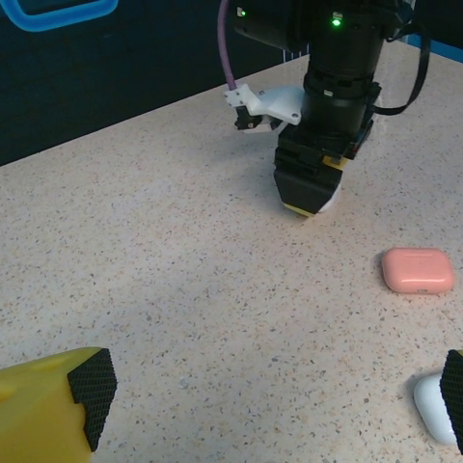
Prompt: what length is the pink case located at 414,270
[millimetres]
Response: It measures roughly 59 millimetres.

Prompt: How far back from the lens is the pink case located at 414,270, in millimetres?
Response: It's roughly 325 millimetres from the lens.

